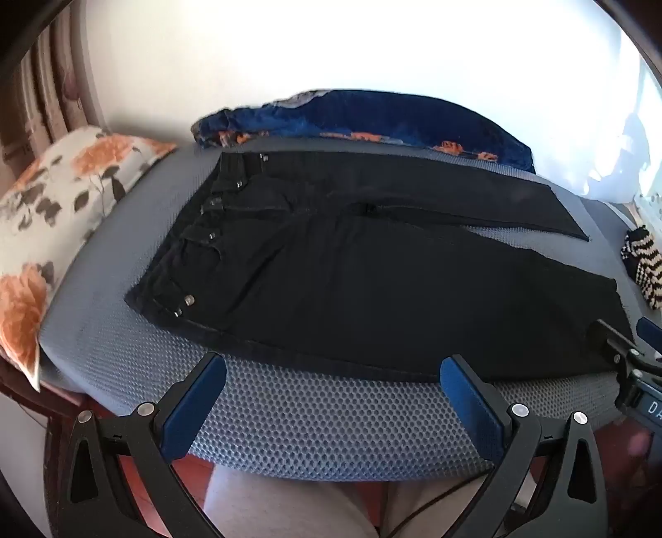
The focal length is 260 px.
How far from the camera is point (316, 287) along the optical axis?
25.4 centimetres

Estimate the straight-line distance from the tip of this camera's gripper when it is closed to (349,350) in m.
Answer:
0.090

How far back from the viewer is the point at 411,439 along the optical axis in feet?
0.543

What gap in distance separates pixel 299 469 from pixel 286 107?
0.582 meters

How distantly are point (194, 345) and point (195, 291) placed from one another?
6.0 centimetres

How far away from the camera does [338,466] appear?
156 mm

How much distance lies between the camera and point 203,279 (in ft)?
0.836

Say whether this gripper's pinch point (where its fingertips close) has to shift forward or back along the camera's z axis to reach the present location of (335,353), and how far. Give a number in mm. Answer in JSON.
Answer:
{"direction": "forward", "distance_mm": 83}

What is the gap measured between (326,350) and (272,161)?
0.353 meters

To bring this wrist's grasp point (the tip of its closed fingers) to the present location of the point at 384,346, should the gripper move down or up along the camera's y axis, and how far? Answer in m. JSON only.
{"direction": "down", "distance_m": 0.025}

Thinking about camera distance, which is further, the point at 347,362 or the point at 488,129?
the point at 488,129

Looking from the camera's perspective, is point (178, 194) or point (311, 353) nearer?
point (311, 353)

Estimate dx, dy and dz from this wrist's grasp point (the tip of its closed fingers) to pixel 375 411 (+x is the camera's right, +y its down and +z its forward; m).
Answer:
(0.036, 0.073, 0.054)

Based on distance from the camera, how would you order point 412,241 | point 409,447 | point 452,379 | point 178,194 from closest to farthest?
point 452,379 → point 409,447 → point 412,241 → point 178,194

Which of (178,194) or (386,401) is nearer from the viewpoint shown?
(386,401)

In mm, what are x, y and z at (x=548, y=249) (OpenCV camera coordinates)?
(360, -49, 306)

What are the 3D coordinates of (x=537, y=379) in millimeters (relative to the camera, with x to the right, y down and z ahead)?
(216, 105, 186)

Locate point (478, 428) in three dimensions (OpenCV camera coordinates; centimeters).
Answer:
(5.3, 5.4, 6.9)

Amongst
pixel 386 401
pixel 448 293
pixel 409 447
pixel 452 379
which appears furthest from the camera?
pixel 448 293

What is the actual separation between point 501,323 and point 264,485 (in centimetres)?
27.6

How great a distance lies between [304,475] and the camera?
153 millimetres

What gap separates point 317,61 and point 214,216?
0.436 m

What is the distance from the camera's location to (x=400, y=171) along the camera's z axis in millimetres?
402

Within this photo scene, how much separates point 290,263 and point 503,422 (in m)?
0.245

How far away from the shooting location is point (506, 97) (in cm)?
38.1

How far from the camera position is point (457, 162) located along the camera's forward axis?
0.452 m

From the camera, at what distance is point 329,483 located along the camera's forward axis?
156mm
